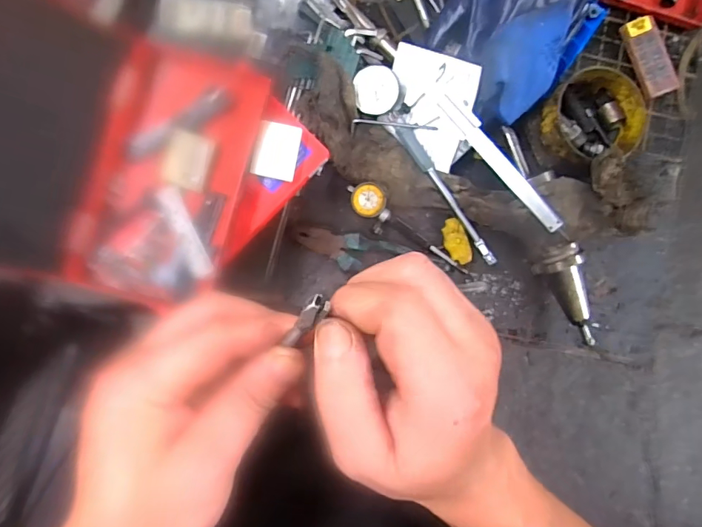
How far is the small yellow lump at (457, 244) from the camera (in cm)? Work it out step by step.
Edges: (445, 220), (467, 264)
Real size ≈ 6.0 cm
Size in the image = √((467 − 445)² + (264 − 220)²) = 49 px
Focal length ≈ 460 px
Distance from the camera = focal length × real size ÷ size in the image = 460 × 6.0 ÷ 49 = 56.3 cm
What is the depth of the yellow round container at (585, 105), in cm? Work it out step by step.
Edges: (540, 115), (648, 115)
Real size ≈ 13.1 cm
Size in the image = 648 − 540 = 108 px
Distance from the camera = focal length × real size ÷ size in the image = 460 × 13.1 ÷ 108 = 55.8 cm
